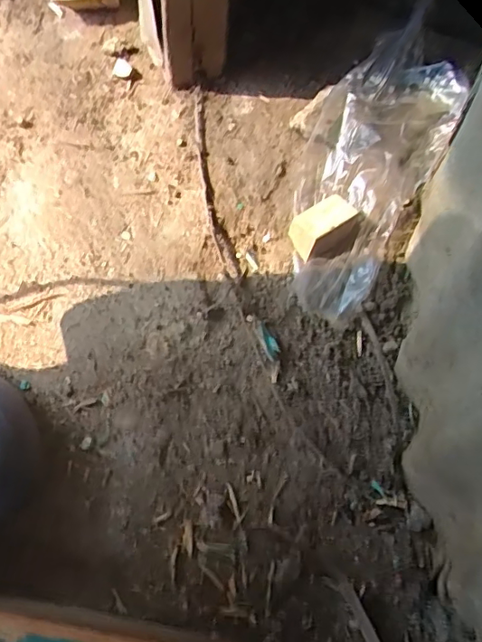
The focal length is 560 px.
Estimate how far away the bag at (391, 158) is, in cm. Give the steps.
Endpoints: (441, 61), (308, 313)
Real size ~ 21.4 cm
Size in pixels = sqrt((441 - 308)**2 + (313 - 61)**2) = 285 px
Distance from the camera = focal length * real size / size in pixels = 560 * 21.4 / 285 = 42.0 cm
